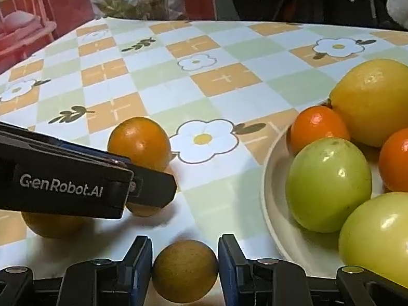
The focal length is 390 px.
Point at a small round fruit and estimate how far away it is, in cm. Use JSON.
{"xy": [185, 271], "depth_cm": 12.9}
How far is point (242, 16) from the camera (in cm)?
144.3
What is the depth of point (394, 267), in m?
0.13
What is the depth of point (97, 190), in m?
0.13
